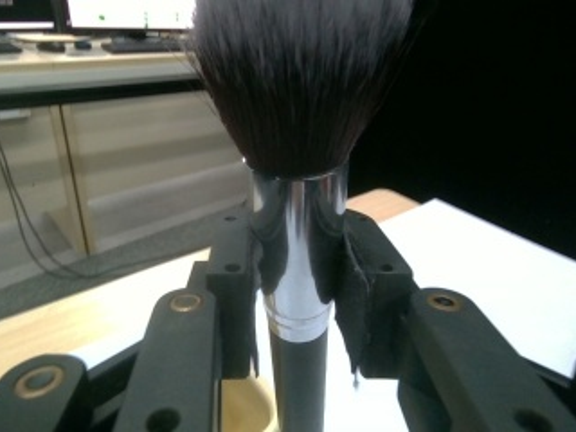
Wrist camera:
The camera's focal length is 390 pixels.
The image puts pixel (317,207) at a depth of 0.080 metres.
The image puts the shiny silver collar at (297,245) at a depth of 0.084 metres.
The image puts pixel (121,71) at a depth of 1.028 metres.
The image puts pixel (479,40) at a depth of 1.047 metres.
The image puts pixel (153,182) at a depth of 1.566 metres.
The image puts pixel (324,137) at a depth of 0.071 metres.
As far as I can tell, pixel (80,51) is 1.275 metres from the camera.
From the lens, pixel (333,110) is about 0.068 metres away.
